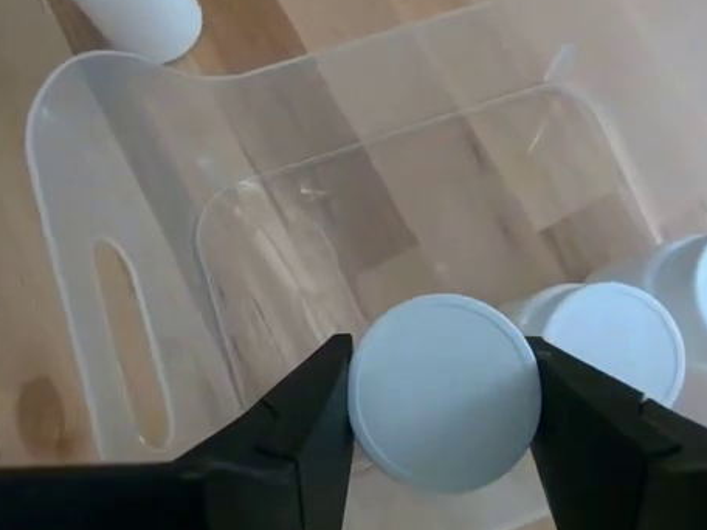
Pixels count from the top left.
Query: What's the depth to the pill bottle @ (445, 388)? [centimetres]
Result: Looks like 8.7 centimetres.
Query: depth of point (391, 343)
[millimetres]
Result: About 90 millimetres from the camera.
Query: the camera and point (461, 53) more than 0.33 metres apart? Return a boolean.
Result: False
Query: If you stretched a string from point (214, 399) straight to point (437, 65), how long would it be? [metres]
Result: It comes to 0.165 metres.
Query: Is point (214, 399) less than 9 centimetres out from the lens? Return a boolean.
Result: False
